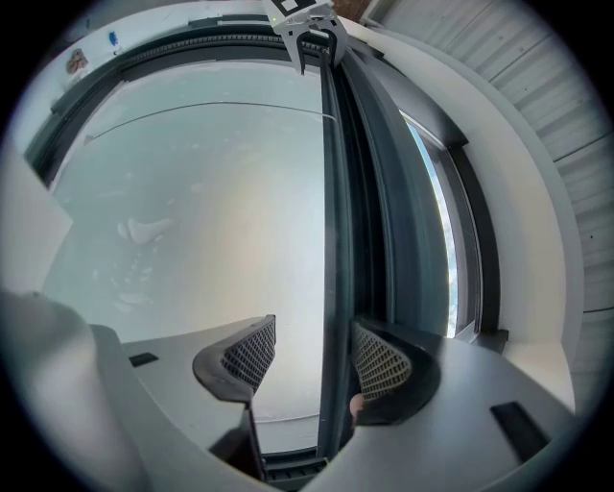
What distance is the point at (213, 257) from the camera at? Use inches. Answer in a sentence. In camera coordinates, the point at (213, 257) has a depth of 5.5 inches.
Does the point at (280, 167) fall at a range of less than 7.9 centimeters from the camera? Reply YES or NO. NO
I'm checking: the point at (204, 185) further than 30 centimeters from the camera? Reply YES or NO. NO
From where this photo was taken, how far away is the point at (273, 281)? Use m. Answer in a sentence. The distance between the lens and the point at (273, 281) is 0.156 meters.
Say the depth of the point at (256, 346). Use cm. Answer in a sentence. Looking through the camera, the point at (256, 346) is about 7.8 centimeters away.
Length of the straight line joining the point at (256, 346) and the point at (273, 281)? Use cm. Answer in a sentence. The Euclidean distance from the point at (256, 346) to the point at (273, 281) measures 8.2 centimeters.
